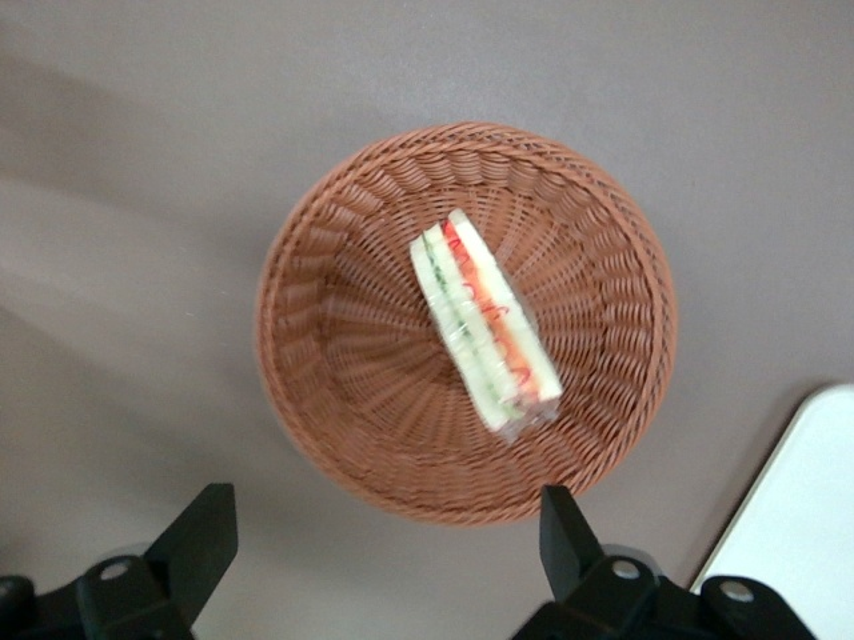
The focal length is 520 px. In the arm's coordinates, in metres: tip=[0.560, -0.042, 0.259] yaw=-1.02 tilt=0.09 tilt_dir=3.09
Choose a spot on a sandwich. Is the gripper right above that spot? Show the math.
Sandwich: pixel (483, 320)
Where the gripper would land: (428, 321)
Error right in the image ≈ 0.037 m
Error up in the image ≈ 0.018 m
Image right, in the arm's axes = (cos(yaw), sin(yaw)) = (cos(-1.02), sin(-1.02)) = (0.523, -0.852)
Image up, in the arm's axes = (-sin(yaw), cos(yaw)) = (0.852, 0.523)
Move = error right · image right + error up · image up = 0.037 · (0.523, -0.852) + 0.018 · (0.852, 0.523) = (0.035, -0.022) m
New position = tip + move = (0.560, -0.042) + (0.035, -0.022) = (0.595, -0.064) m
Distance to move = √(0.035² + (-0.022)²) = 0.041 m
Lined up (within 0.02 m)? 0.041 ≥ 0.02, so no
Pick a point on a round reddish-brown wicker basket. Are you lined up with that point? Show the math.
Round reddish-brown wicker basket: pixel (334, 387)
Where the gripper would land: (428, 321)
Error right in the image ≈ -0.077 m
Error up in the image ≈ -0.054 m
Image right, in the arm's axes = (cos(yaw), sin(yaw)) = (cos(-1.02), sin(-1.02)) = (0.523, -0.852)
Image up, in the arm's axes = (-sin(yaw), cos(yaw)) = (0.852, 0.523)
Move = error right · image right + error up · image up = -0.077 · (0.523, -0.852) + (-0.054) · (0.852, 0.523) = (-0.086, 0.037) m
New position = tip + move = (0.560, -0.042) + (-0.086, 0.037) = (0.474, -0.005) m
Distance to move = √((-0.086)² + 0.037²) = 0.094 m
Lined up (within 0.02 m)? 0.094 ≥ 0.02, so no
